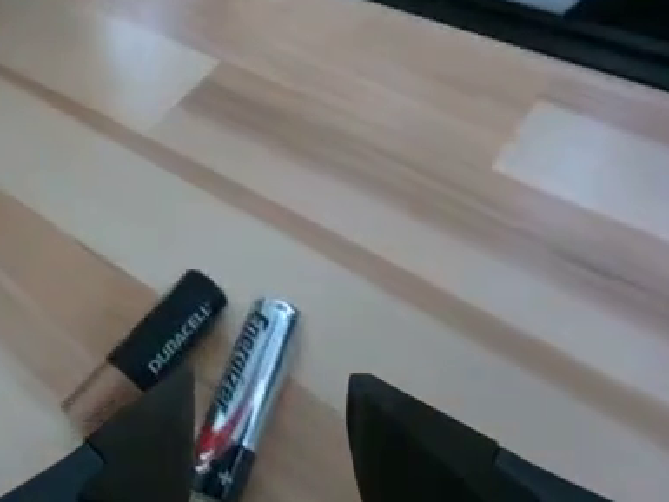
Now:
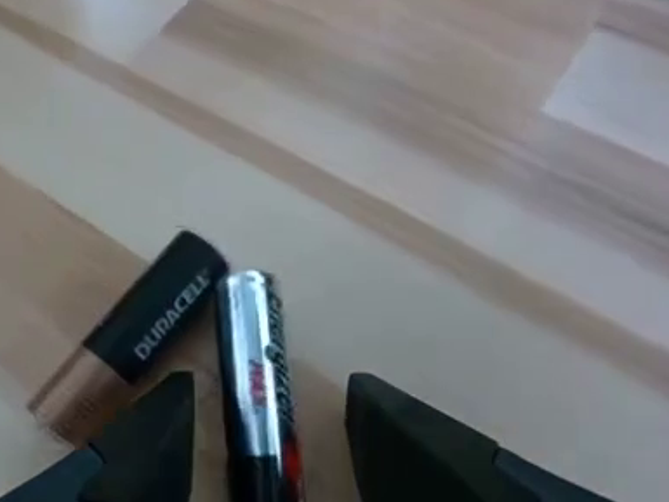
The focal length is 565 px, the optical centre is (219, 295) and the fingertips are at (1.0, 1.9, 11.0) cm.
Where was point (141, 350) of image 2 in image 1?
[154, 365]
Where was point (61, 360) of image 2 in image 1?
[88, 372]
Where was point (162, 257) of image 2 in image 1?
[172, 292]
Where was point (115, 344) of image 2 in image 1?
[132, 360]
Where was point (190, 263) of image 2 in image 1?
[195, 296]
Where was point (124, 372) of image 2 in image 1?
[139, 383]
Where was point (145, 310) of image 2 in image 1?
[157, 333]
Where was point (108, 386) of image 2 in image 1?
[126, 393]
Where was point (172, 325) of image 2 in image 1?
[180, 346]
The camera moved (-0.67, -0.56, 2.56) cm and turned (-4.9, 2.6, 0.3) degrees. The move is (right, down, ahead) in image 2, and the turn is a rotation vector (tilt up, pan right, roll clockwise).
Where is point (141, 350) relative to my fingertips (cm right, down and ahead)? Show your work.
Same point in image 1: (154, 365)
Lens distortion: small
Without the rotation = (154, 365) rotated by (4.9, -2.6, -0.3) degrees = (129, 317)
Shift in y = 317 − 350 = -33 px
Pixels from centre = 317 − 295 = 22 px
Depth = (focal length × move down − pixels from centre × move ahead) / shift = (565 × (-0.56) − 22 × 2.56) / (-33) = (-316.4 − 56.32) / (-33) = -372.72 / (-33) = 11.3 cm
Right of the camera = (x − centre x) × depth / focal length = (141 − 219) × 11.3 / 565 = -1.6 cm
Down from the camera = (y − centre y) × depth / focal length = (350 − 295) × 11.3 / 565 = 1.1 cm
Offset = (right, down, depth) − fingertips = (-1.6, 1.1, 11.3) − (1.0, 1.9, 11.0) = (-2.6, -0.8, 0.3) cm
Between the fingers? maybe
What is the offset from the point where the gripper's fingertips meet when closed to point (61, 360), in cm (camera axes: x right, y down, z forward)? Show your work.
Same point in image 1: (88, 372)
Lens distortion: small
Without the rotation = (88, 372) rotated by (4.9, -2.6, -0.3) degrees = (62, 325)
Shift in y = 325 − 360 = -35 px
Pixels from centre = 325 − 295 = 30 px
Depth = (focal length × move down − pixels from centre × move ahead) / shift = (565 × (-0.56) − 30 × 2.56) / (-35) = (-316.4 − 76.8) / (-35) = -393.2 / (-35) = 11.2 cm
Right of the camera = (x − centre x) × depth / focal length = (61 − 219) × 11.2 / 565 = -3.1 cm
Down from the camera = (y − centre y) × depth / focal length = (360 − 295) × 11.2 / 565 = 1.3 cm
Offset = (right, down, depth) − fingertips = (-3.1, 1.3, 11.2) − (1.0, 1.9, 11.0) = (-4.1, -0.6, 0.2) cm
Between the fingers? maybe
